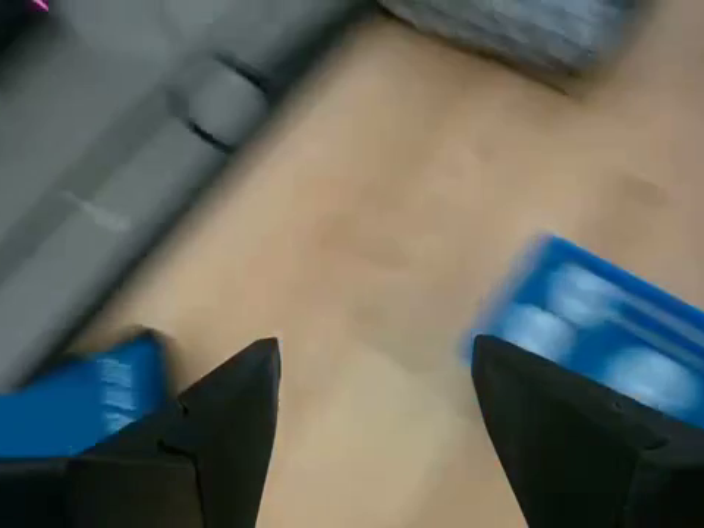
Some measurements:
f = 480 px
Input: How far left or right of the fingertips is the bottle tray located at (624, 345)?
Output: About 18.2 centimeters right, I think.
Input: tcp to the bottle tray located at (624, 345) along the approach axis, how far
Output: Something like 18.2 centimeters.
